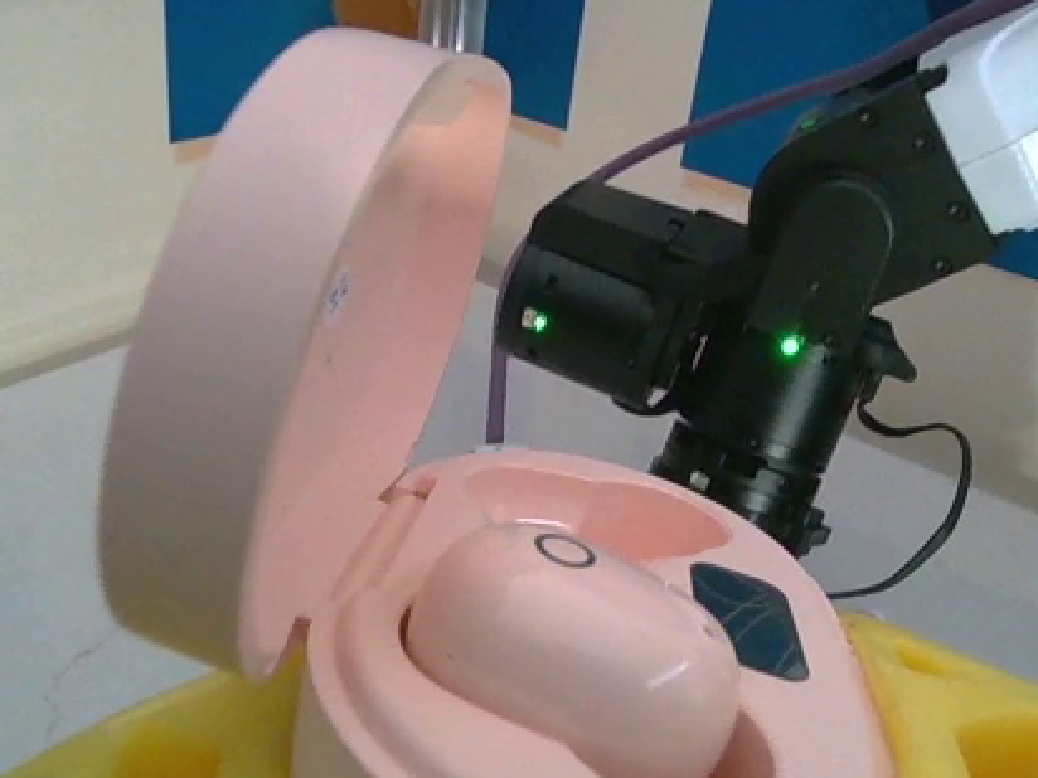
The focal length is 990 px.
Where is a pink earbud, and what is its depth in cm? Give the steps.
Position in the image: (553, 633)
Edge pixels: (433, 565), (729, 733)
Size in the image = √((729 - 433)² + (733 - 565)²) = 340 px
Real size ≈ 2.1 cm
Distance = focal length × real size / size in the image = 990 × 2.1 / 340 = 6.1 cm
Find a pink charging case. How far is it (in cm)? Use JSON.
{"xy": [318, 268], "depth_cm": 4.5}
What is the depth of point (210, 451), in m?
0.048
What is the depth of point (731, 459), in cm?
33.7
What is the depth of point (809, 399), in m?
0.330
